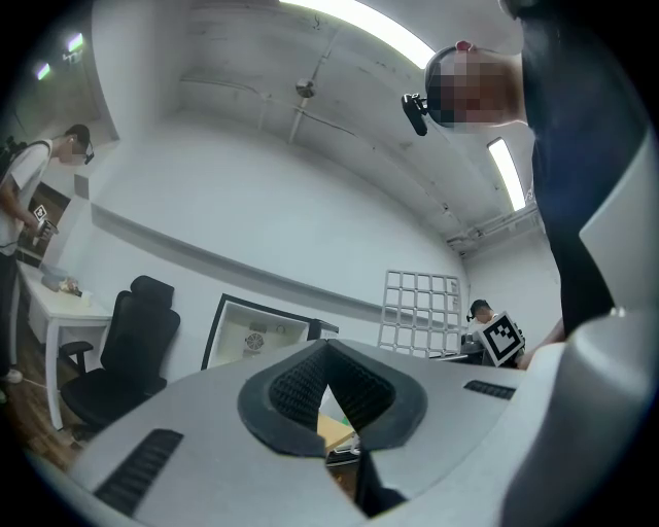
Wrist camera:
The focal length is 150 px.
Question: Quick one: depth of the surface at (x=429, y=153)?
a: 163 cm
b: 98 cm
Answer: a

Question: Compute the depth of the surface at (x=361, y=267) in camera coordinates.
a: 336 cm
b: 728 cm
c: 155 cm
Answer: c

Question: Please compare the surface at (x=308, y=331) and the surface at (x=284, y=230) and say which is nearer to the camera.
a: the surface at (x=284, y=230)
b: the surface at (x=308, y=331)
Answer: b

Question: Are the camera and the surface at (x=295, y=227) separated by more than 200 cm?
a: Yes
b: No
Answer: b

